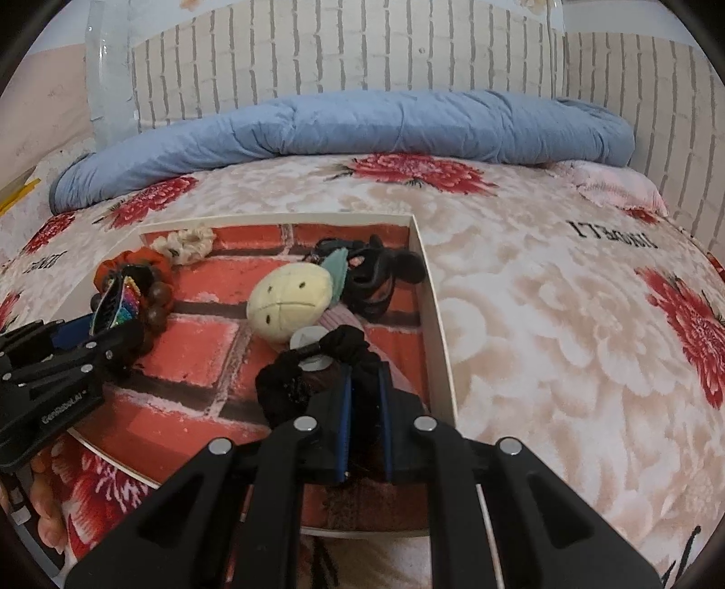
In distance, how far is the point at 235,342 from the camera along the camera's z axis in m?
0.170

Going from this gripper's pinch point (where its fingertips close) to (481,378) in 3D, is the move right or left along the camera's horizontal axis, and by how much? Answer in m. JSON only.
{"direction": "right", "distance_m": 0.068}

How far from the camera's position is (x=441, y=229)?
27.3 cm

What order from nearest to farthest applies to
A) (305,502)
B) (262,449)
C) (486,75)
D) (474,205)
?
(262,449), (305,502), (474,205), (486,75)

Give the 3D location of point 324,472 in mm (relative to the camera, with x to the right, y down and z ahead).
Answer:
(-10, 47, 64)

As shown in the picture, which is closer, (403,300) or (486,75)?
(403,300)

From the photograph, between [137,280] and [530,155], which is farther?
[530,155]

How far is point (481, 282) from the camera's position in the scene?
21.0 cm

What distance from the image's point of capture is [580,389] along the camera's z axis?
13.1 cm

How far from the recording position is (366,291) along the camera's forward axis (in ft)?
0.524

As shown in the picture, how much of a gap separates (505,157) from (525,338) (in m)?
0.573

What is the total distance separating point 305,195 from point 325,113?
13.03 inches

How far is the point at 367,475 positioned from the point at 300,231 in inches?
8.52

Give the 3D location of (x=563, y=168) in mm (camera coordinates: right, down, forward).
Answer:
(504, -326, 516)

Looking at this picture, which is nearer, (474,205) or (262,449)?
(262,449)

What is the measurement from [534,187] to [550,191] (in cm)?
3.8

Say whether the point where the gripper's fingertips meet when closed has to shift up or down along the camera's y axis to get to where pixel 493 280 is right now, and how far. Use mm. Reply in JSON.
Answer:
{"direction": "up", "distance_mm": 50}

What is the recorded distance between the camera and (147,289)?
16.4cm

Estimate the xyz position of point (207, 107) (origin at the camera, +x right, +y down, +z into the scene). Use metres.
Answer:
(-0.602, -0.732, 0.763)

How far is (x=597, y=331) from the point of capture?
6.48 inches

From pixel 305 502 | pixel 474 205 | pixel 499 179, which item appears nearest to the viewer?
pixel 305 502

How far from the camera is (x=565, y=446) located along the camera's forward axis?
10.6 cm

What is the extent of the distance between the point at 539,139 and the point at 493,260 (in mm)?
532

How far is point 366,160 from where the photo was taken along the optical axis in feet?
1.714

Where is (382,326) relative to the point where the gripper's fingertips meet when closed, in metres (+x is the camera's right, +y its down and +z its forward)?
(0.011, -0.017, 0.054)

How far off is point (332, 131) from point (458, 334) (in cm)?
53.3

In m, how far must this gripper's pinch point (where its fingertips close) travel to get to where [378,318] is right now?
0.064
